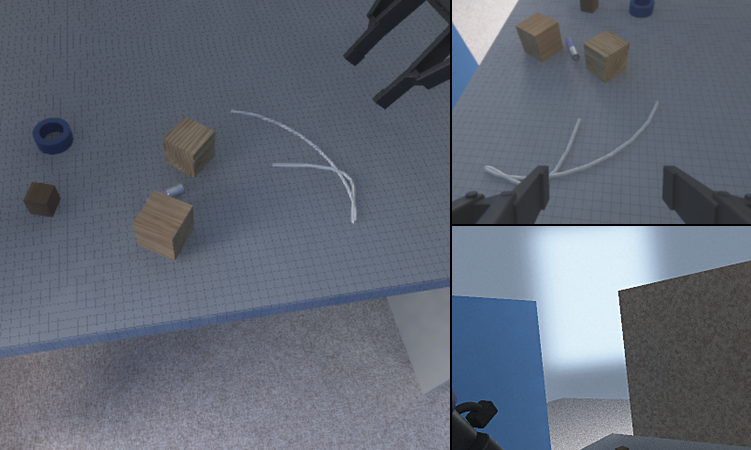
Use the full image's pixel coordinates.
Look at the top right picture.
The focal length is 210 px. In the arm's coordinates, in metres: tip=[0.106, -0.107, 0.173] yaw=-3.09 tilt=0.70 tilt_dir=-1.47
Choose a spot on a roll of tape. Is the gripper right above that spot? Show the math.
Roll of tape: pixel (641, 10)
Going straight down, the gripper lands at: (604, 212)
Offset right in the image ≈ 0.087 m
Offset up in the image ≈ 0.368 m
Image right, in the arm's axes = (cos(yaw), sin(yaw)) = (cos(-3.09), sin(-3.09)) = (-0.999, -0.052)
Image up, in the arm's axes = (-sin(yaw), cos(yaw)) = (0.052, -0.999)
Move = offset right · image right + offset up · image up = 0.087 · (-0.999, -0.052) + 0.368 · (0.052, -0.999) = (-0.068, -0.372) m
Goal = tip + move = (0.106, -0.107) + (-0.068, -0.372) = (0.038, -0.479) m
Length of the move = √((-0.068)² + (-0.372)²) = 0.378 m
Lined up (within 0.02 m)? 0.378 ≥ 0.02, so no
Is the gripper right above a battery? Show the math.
Battery: pixel (572, 49)
Going straight down, the gripper lands at: (604, 212)
Offset right in the image ≈ -0.044 m
Offset up in the image ≈ 0.260 m
Image right, in the arm's axes = (cos(yaw), sin(yaw)) = (cos(-3.09), sin(-3.09)) = (-0.999, -0.052)
Image up, in the arm's axes = (-sin(yaw), cos(yaw)) = (0.052, -0.999)
Move = offset right · image right + offset up · image up = -0.044 · (-0.999, -0.052) + 0.260 · (0.052, -0.999) = (0.057, -0.257) m
Goal = tip + move = (0.106, -0.107) + (0.057, -0.257) = (0.163, -0.364) m
Length of the move = √(0.057² + (-0.257)²) = 0.263 m
Lined up (within 0.02 m)? 0.263 ≥ 0.02, so no
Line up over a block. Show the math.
Block: pixel (606, 55)
Going straight down, the gripper lands at: (604, 212)
Offset right in the image ≈ 0.010 m
Offset up in the image ≈ 0.194 m
Image right, in the arm's axes = (cos(yaw), sin(yaw)) = (cos(-3.09), sin(-3.09)) = (-0.999, -0.052)
Image up, in the arm's axes = (-sin(yaw), cos(yaw)) = (0.052, -0.999)
Move = offset right · image right + offset up · image up = 0.010 · (-0.999, -0.052) + 0.194 · (0.052, -0.999) = (0.000, -0.194) m
Goal = tip + move = (0.106, -0.107) + (0.000, -0.194) = (0.106, -0.301) m
Length of the move = √(0.000² + (-0.194)²) = 0.194 m
Lined up to begin with (within 0.02 m)? 0.194 ≥ 0.02, so no
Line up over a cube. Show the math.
Cube: pixel (540, 36)
Going straight down, the gripper lands at: (604, 212)
Offset right in the image ≈ -0.090 m
Offset up in the image ≈ 0.252 m
Image right, in the arm's axes = (cos(yaw), sin(yaw)) = (cos(-3.09), sin(-3.09)) = (-0.999, -0.052)
Image up, in the arm's axes = (-sin(yaw), cos(yaw)) = (0.052, -0.999)
Move = offset right · image right + offset up · image up = -0.090 · (-0.999, -0.052) + 0.252 · (0.052, -0.999) = (0.103, -0.247) m
Goal = tip + move = (0.106, -0.107) + (0.103, -0.247) = (0.209, -0.354) m
Length of the move = √(0.103² + (-0.247)²) = 0.268 m
Lined up to begin with (within 0.02 m)? 0.268 ≥ 0.02, so no
